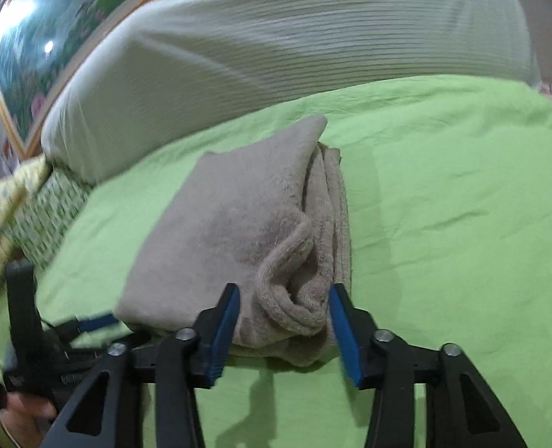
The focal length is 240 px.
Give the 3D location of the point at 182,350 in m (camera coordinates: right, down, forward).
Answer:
(-0.032, 0.042, 0.068)

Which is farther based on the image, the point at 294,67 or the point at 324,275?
the point at 294,67

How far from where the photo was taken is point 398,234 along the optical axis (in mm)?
178

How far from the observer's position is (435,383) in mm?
56

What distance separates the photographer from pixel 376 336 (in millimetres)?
73

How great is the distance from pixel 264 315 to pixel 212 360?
5.4 centimetres

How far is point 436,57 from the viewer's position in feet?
0.933

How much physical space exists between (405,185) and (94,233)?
1.942ft

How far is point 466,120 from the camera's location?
0.747 ft

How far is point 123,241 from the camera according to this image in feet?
1.190

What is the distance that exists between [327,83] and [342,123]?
0.104 metres

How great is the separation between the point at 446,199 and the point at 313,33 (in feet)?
1.132

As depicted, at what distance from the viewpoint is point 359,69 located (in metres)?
0.338

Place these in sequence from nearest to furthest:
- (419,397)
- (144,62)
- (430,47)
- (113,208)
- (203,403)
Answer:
(419,397) → (203,403) → (430,47) → (144,62) → (113,208)

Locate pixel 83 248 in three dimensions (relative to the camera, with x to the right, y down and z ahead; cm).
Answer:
(-44.9, 5.5, 42.4)

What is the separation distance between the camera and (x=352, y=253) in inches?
7.32

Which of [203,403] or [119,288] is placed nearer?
[203,403]
